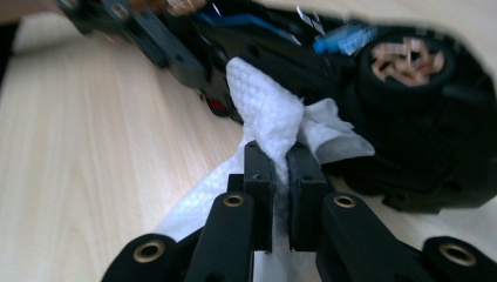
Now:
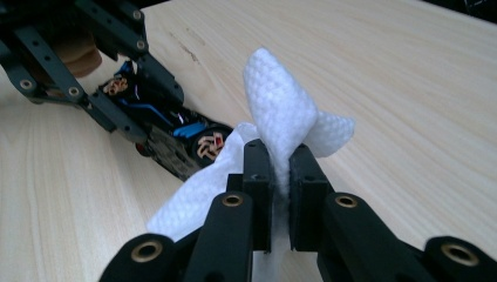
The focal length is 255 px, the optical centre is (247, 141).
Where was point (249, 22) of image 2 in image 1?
out of view
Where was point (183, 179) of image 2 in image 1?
hidden
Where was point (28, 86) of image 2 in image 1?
moved
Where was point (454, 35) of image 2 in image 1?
out of view
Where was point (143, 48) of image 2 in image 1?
moved
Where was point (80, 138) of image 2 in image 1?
[128, 51]
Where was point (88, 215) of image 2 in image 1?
[136, 114]
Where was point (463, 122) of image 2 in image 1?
out of view
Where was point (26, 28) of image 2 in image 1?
out of view
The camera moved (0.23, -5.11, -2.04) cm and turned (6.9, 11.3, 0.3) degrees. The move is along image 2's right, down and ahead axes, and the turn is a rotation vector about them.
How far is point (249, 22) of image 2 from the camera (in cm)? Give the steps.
Same point in image 1: out of view, so can't triangulate
Estimated depth ≈ 35.9 cm
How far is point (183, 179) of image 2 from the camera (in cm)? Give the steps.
Same point in image 1: hidden, so can't triangulate
Estimated depth ≈ 18.4 cm
